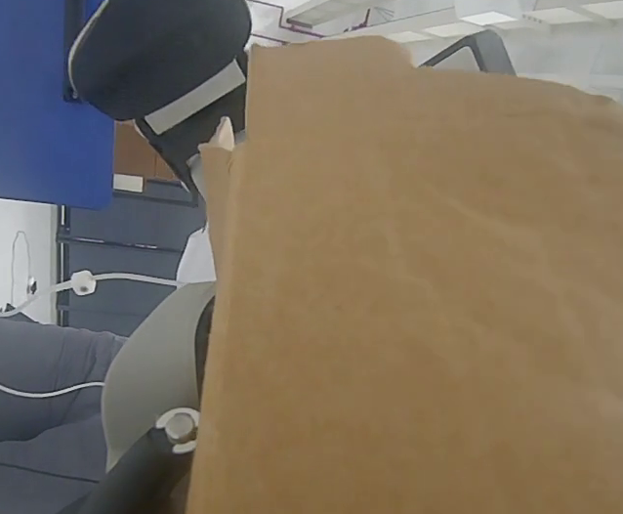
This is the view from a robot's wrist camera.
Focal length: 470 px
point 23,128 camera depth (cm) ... 55
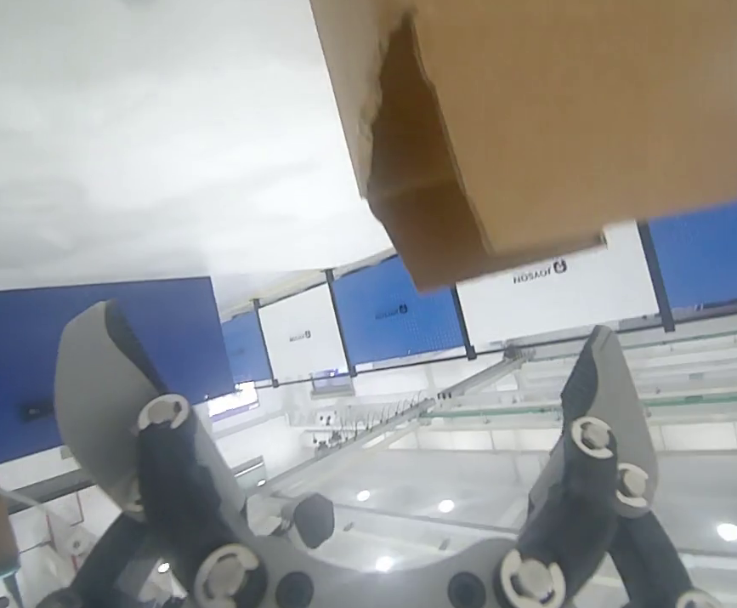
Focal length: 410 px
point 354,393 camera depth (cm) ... 736
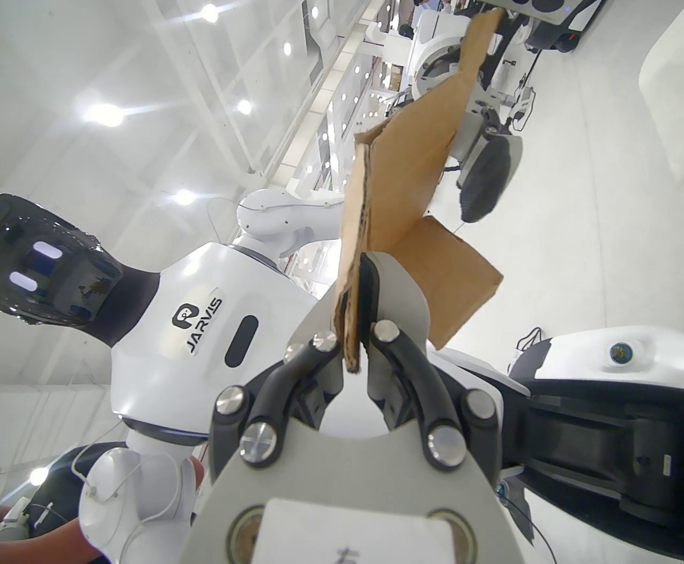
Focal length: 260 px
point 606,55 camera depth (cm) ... 144
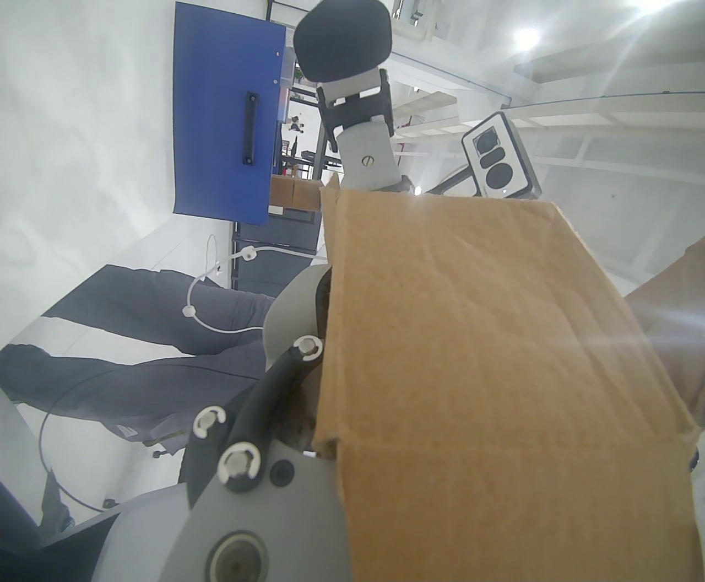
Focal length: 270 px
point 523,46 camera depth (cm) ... 441
